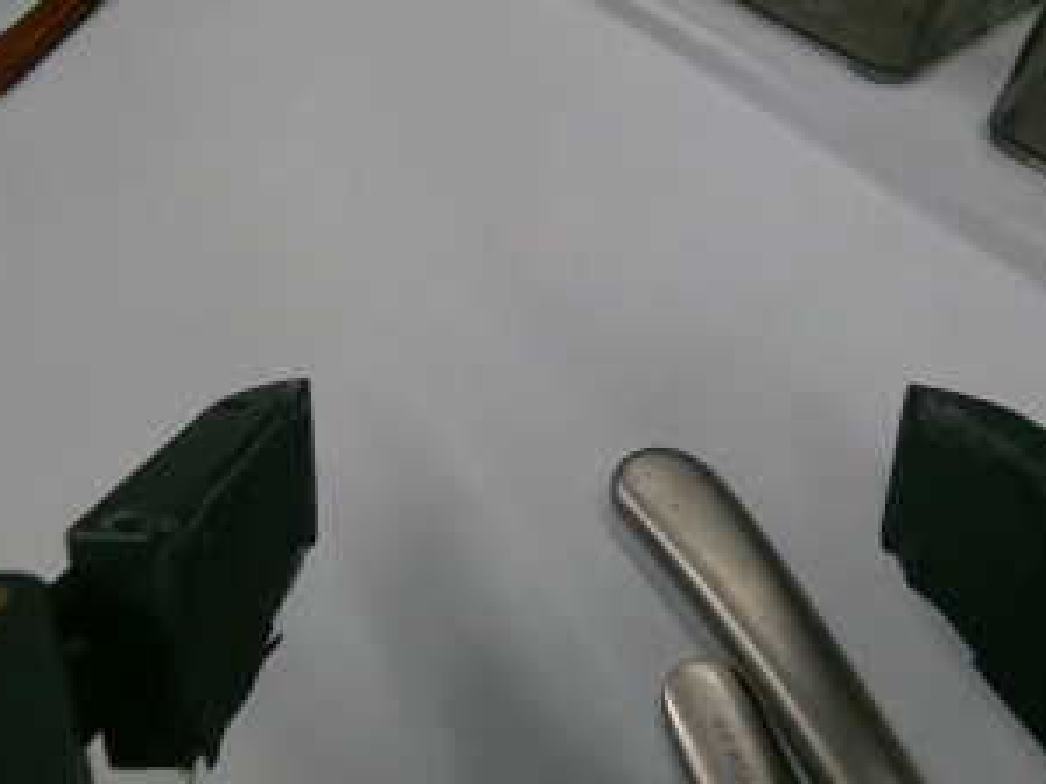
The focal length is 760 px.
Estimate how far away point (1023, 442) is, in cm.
7.6
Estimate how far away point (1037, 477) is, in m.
0.070
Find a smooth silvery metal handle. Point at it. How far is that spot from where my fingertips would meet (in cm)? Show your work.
Where the fingertips would meet: pixel (584, 408), depth: about 11.2 cm
Smooth silvery metal handle: pixel (687, 516), depth: about 12.6 cm
Forward = object depth - fingertip depth = 12.6 - 11.2 = 1.4 cm
Right of the fingertips: about 1.8 cm
Down from the fingertips: about 1.9 cm
Total distance = sqrt(forward^2 + right^2 + down^2) = sqrt(1.4^2 + 1.8^2 + 1.9^2) = 3.0 cm
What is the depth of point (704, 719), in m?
0.108
